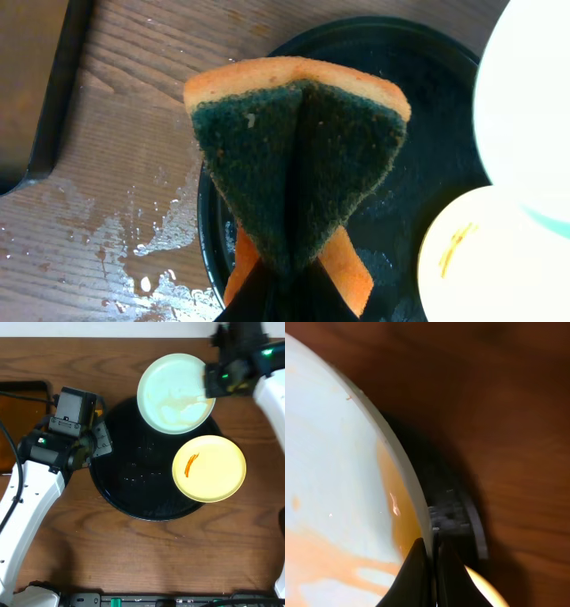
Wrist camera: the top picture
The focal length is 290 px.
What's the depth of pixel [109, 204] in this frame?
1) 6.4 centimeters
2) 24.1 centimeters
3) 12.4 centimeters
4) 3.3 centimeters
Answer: 2
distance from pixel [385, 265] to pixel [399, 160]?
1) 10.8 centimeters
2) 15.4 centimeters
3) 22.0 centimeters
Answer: 1
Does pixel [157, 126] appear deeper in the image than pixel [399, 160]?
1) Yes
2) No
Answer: 2
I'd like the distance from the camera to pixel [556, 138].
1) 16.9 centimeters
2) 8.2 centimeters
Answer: 1
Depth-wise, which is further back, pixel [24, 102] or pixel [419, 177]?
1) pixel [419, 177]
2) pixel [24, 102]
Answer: 1
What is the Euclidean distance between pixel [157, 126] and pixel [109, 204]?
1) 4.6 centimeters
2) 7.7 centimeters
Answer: 2
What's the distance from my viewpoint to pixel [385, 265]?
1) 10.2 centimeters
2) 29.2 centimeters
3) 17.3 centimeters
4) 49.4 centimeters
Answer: 2
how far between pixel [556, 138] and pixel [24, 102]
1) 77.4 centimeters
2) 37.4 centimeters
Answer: 2
